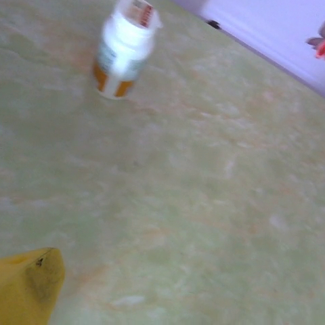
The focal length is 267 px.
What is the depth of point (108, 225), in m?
0.264
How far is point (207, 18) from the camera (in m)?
0.463
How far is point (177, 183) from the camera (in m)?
0.319
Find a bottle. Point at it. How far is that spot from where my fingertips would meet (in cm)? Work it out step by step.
Where the fingertips would meet: pixel (194, 245), depth ≈ 9.5 cm
Bottle: pixel (124, 51), depth ≈ 24.6 cm
Ahead = object depth − fingertip depth = 24.6 − 9.5 = 15.1 cm
Right of the fingertips ≈ -6.3 cm
Down from the fingertips ≈ -13.3 cm
Total distance = √(ahead² + right² + down²) = √(15.1² + (-6.3)² + (-13.3)²) = 21.1 cm
